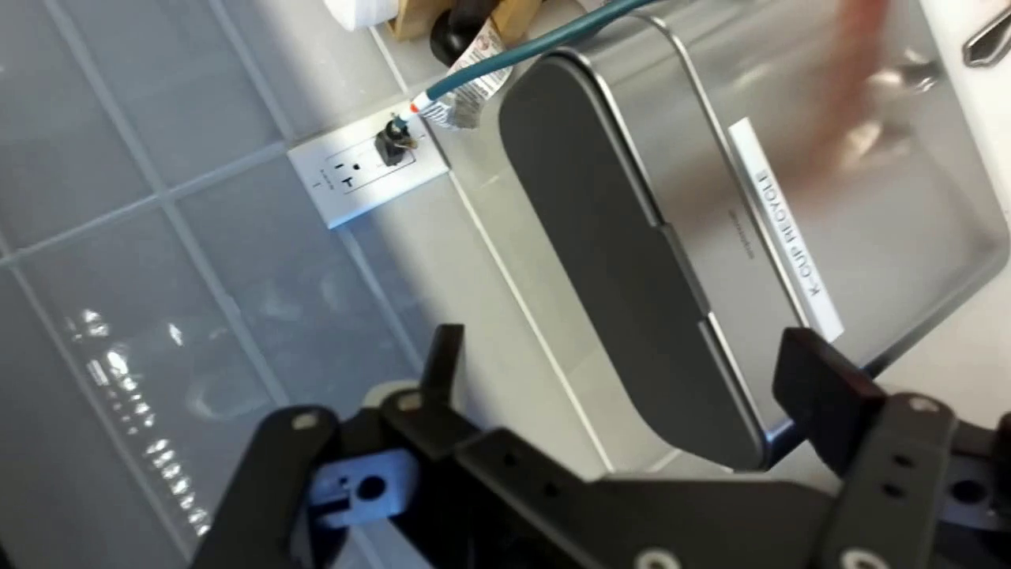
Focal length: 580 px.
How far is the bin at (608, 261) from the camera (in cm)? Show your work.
True size ≈ 24.7 cm
Opposite edges: (579, 300), (960, 109)
Apparent size = sqrt((960 - 579)^2 + (300 - 109)^2) = 426 px
Depth = focal length * true size / apparent size = 580 * 24.7 / 426 = 33.6 cm
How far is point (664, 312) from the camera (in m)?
0.29
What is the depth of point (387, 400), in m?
0.12
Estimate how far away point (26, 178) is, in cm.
42.1
